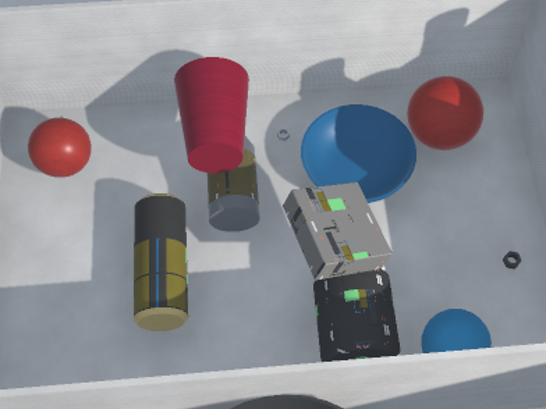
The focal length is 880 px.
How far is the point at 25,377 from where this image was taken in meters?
0.87

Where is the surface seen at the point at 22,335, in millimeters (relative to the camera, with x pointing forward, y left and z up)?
(889, 249, -131)

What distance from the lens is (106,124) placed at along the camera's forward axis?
101.3 centimetres

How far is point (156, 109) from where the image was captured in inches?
40.25

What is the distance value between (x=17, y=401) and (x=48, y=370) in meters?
0.17

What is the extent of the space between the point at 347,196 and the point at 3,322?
0.37 m

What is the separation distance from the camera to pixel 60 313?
900mm

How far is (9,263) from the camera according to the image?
92.9cm

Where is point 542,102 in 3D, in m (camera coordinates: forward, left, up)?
(0.913, -0.285, 0.108)

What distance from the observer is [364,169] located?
971 mm

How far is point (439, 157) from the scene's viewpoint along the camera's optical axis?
0.98m

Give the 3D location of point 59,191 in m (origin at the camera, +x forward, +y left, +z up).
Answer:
(0.971, 0.234, 0.015)

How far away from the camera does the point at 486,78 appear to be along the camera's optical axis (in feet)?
3.38

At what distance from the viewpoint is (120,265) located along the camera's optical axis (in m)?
0.93
